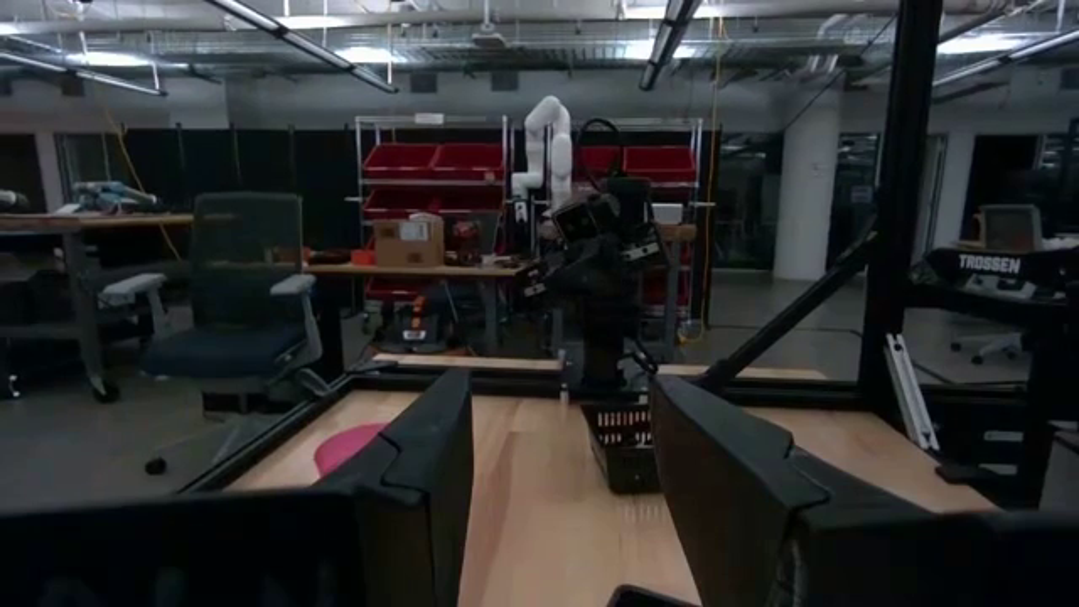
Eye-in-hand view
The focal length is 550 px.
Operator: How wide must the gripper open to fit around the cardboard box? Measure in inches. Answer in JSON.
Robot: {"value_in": 9.0}
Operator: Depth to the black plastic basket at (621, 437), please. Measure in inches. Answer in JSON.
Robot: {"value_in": 23.4}
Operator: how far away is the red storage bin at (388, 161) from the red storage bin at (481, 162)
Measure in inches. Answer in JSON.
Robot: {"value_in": 27.3}
